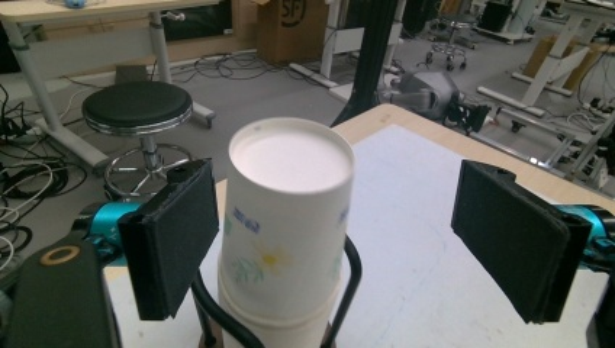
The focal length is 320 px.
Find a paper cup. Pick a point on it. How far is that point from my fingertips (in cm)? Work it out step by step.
Where the fingertips would meet: pixel (334, 194), depth ~ 11.4 cm
Paper cup: pixel (290, 170), depth ~ 13.0 cm
Forward = object depth - fingertip depth = 13.0 - 11.4 = 1.6 cm
Right of the fingertips ~ -1.7 cm
Down from the fingertips ~ -0.9 cm
Distance = sqrt(forward**2 + right**2 + down**2) = sqrt(1.6**2 + (-1.7)**2 + (-0.9)**2) = 2.5 cm
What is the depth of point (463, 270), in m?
0.337
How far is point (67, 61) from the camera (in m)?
1.370
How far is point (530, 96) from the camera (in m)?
2.249
